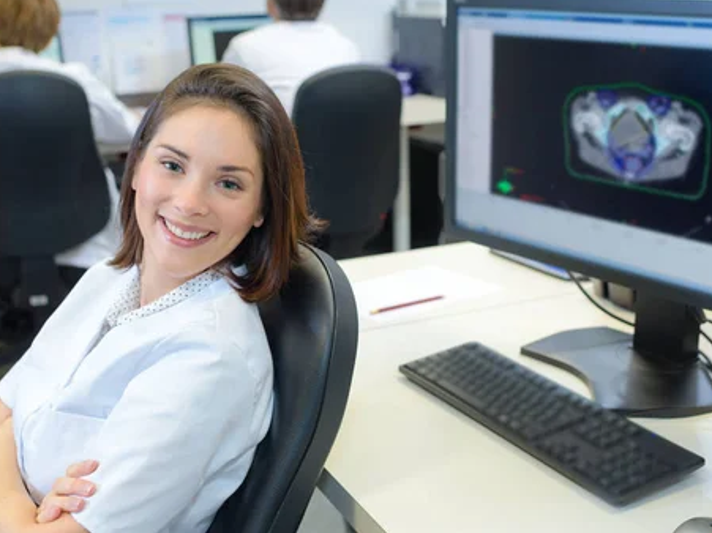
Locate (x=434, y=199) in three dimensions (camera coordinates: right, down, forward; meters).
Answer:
(0.31, -0.26, 3.68)

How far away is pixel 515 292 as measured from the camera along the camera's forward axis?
1537 millimetres

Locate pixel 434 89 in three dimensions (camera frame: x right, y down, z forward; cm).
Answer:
(31, -70, 372)

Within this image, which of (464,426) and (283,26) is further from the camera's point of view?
(283,26)

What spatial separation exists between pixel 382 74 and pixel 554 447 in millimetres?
1743

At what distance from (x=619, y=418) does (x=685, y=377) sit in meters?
0.18

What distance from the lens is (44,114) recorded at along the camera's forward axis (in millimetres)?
2375

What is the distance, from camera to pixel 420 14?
3.78m

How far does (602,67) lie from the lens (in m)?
1.17

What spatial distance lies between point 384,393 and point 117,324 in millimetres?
344

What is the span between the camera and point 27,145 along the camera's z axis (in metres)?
2.40

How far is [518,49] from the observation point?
1.26 metres

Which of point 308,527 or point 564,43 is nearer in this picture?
point 564,43

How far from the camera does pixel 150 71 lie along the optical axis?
3632 mm

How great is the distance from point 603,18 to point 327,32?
6.86 ft

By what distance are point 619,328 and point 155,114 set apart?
74cm

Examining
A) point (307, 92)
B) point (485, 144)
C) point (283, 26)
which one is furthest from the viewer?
point (283, 26)

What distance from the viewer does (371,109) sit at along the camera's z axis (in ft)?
8.62

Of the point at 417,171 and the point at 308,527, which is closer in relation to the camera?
the point at 308,527

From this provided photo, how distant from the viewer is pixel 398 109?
2.72 meters

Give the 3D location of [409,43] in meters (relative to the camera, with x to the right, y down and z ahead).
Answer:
(0.22, -0.91, 3.85)

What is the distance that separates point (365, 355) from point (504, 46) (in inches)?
18.1

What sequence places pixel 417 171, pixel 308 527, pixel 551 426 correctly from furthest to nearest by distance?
pixel 417 171, pixel 308 527, pixel 551 426
